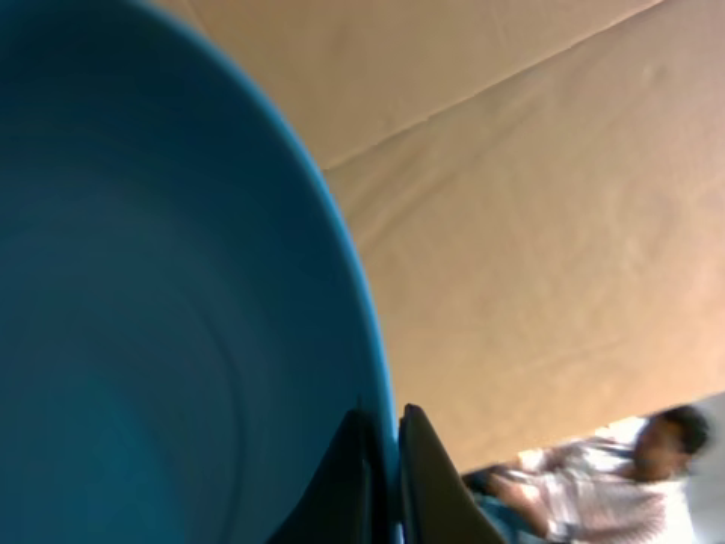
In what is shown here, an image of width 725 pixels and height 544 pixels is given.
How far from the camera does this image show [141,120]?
13.4 cm

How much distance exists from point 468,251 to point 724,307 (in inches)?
10.09

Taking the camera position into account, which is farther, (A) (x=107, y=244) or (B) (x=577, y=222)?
(B) (x=577, y=222)

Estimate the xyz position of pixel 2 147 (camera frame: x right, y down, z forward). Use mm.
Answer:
(-104, -36, 142)

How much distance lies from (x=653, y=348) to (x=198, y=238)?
0.501 meters

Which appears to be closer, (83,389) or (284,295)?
(284,295)

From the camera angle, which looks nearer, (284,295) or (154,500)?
(284,295)

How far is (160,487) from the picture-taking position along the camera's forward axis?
15.1 centimetres

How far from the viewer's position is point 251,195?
0.419 feet

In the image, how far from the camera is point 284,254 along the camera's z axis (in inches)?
4.99

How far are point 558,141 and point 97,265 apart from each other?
36.0cm

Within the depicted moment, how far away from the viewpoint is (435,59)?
1.216 feet

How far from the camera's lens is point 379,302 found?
489 millimetres

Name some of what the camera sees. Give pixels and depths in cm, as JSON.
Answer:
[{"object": "blue plate", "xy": [77, 304], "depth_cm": 14.8}]

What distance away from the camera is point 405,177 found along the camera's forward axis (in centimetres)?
42.3

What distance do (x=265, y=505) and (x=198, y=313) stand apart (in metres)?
0.056

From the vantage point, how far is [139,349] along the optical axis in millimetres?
147

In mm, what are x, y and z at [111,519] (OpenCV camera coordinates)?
(-79, 78, 155)
